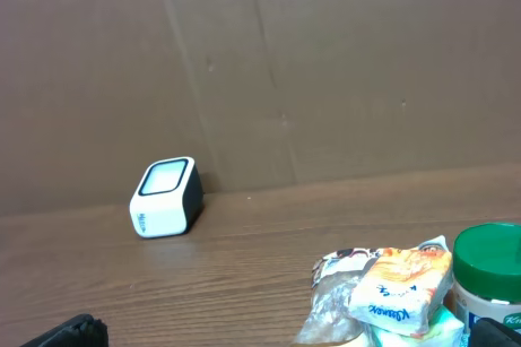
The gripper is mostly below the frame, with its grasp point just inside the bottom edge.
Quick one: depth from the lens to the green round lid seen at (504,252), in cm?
25.6
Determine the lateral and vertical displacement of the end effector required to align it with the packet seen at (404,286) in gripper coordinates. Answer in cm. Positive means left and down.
(-7.0, 7.6)
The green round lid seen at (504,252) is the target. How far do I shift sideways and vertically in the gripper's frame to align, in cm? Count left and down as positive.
(-14.7, 6.8)
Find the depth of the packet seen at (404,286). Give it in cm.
23.4
